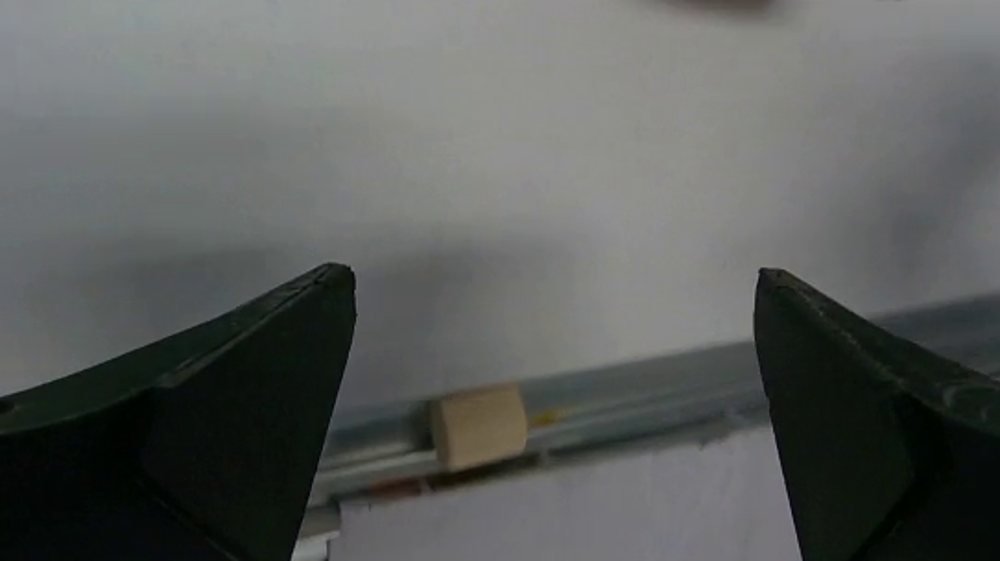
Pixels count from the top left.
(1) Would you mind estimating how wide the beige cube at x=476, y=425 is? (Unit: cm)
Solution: I'd put it at 3.4 centimetres.
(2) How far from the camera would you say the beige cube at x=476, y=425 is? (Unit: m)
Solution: It's 0.258 metres away.
